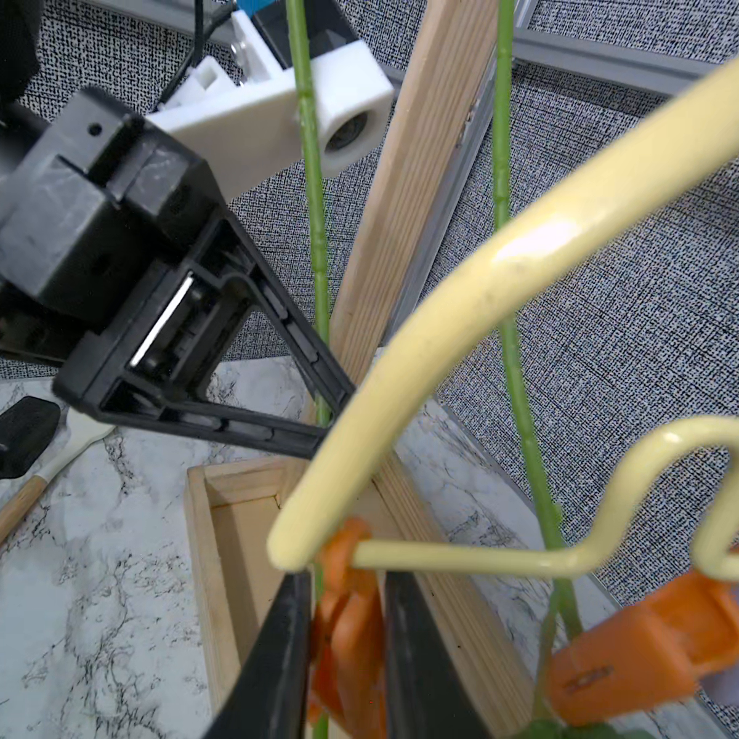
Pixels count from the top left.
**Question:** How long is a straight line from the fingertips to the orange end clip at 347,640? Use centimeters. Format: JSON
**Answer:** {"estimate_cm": 1.4}

